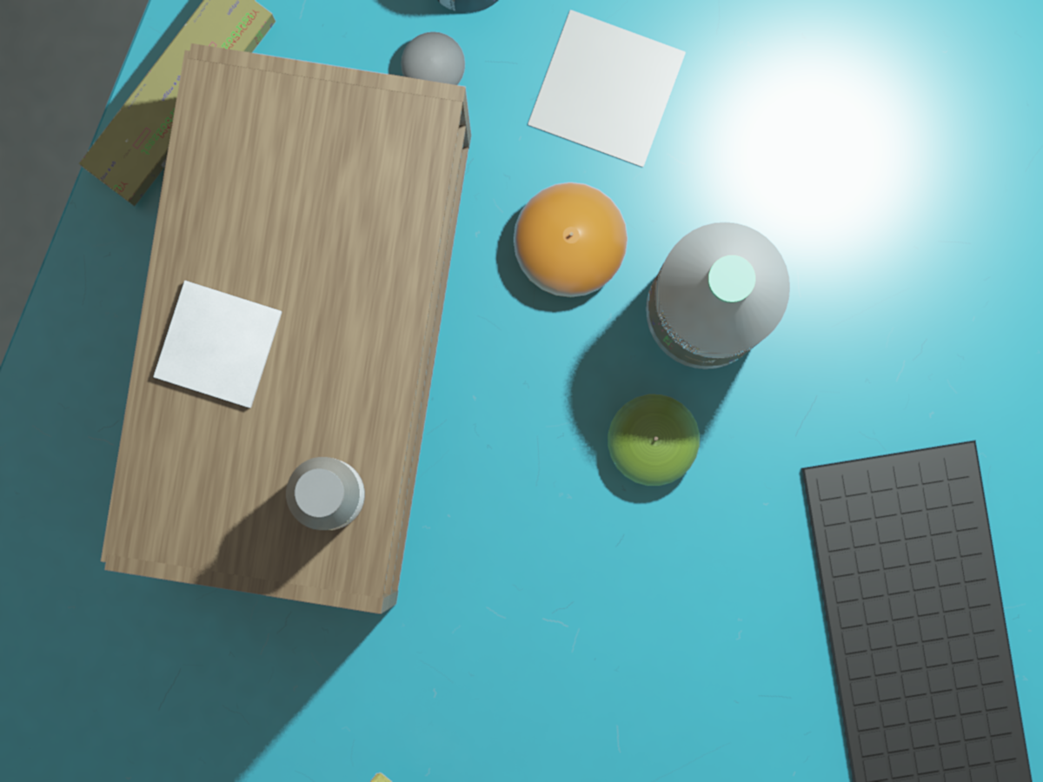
[INFO] the box at (154, 99) depth (centimeters): 244
[INFO] true distance the bottle at (717, 294) to the box at (154, 99) (centimeters): 51
[INFO] camera range to the spot at (677, 453) (centimeters): 241
[INFO] the ball at (434, 58) to the spot at (677, 453) dist (centimeters): 34
[INFO] camera range to the spot at (174, 704) (centimeters): 246
[INFO] est. distance the spot at (622, 13) to the spot at (174, 704) (centimeters): 61
[INFO] the spot at (561, 257) depth (centimeters): 240
[INFO] the ball at (434, 58) depth value (centimeters): 243
